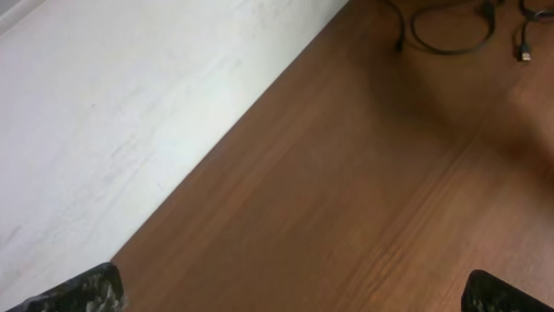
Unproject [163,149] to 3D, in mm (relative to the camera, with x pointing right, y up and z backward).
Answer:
(-202, 12, -652)

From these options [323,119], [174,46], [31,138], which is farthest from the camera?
[323,119]

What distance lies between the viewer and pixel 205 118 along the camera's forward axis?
2.263 ft

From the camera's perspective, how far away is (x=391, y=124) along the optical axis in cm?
60.8

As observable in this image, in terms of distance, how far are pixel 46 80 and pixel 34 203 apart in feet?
0.592

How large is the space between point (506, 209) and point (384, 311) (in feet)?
0.711

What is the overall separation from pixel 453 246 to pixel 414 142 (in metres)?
0.182

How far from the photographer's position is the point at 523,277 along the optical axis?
1.351ft

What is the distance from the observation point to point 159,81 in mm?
593

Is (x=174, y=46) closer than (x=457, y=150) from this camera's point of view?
No

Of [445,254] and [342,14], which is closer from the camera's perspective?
[445,254]

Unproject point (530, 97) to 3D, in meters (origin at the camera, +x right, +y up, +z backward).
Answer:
(0.406, 0.093, -0.541)

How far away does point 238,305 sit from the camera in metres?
0.526

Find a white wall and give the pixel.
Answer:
[113,127]

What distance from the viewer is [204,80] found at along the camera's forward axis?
0.654 m

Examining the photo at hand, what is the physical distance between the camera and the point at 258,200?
0.618 metres

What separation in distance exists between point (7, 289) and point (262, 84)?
1.818 feet

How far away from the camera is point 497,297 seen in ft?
0.259
